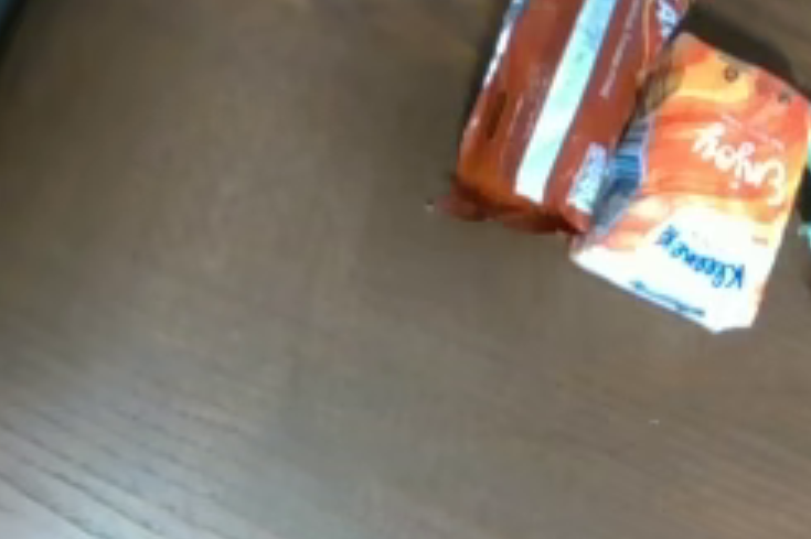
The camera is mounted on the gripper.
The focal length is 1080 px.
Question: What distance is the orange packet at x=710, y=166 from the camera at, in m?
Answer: It's about 0.306m away.

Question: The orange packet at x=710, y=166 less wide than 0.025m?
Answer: no

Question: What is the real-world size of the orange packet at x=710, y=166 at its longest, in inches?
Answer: That's around 2.9in.

